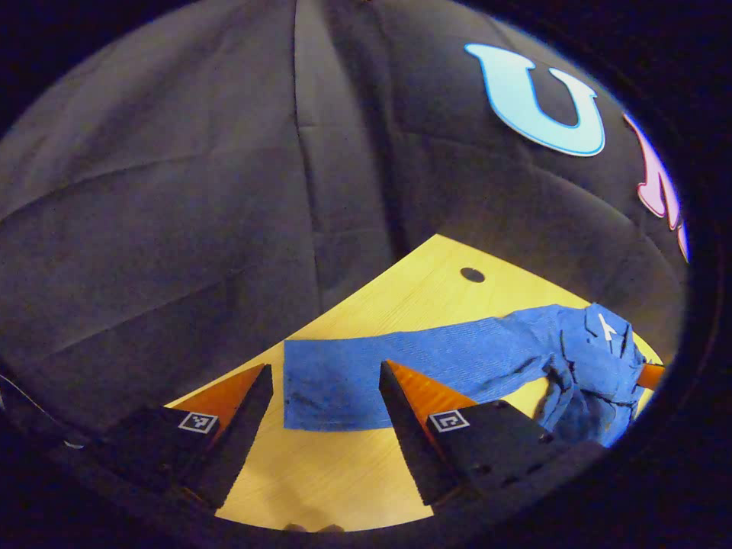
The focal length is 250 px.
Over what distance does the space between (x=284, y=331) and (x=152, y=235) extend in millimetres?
462

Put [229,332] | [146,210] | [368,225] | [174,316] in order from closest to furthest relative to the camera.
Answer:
[146,210]
[174,316]
[229,332]
[368,225]

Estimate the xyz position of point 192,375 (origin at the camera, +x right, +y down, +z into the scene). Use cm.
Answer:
(-45.4, 31.6, 48.1)

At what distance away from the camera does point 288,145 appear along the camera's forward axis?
18.28 inches

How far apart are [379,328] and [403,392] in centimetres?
21.2

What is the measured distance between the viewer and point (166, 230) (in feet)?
1.162

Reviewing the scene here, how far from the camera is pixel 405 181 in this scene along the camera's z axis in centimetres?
58.3

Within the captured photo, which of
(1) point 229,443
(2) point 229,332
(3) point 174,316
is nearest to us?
(1) point 229,443

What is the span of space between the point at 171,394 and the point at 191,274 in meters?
0.426

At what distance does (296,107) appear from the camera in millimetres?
429

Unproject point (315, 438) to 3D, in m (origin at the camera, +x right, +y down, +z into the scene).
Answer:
(-0.039, 0.178, 0.181)

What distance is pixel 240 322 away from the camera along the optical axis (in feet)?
1.802

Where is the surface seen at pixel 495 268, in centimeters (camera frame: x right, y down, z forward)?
(29.6, -1.8, 49.9)

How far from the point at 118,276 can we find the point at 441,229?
2.491ft

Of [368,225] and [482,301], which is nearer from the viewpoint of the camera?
[482,301]

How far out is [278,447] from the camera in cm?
16.4

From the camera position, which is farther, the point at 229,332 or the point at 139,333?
the point at 229,332

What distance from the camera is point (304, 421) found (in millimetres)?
194

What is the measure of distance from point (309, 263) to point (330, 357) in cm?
41.1

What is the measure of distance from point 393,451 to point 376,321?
200mm

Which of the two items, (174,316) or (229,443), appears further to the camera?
(174,316)

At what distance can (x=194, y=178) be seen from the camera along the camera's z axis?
0.359 metres

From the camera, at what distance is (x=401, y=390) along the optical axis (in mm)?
117
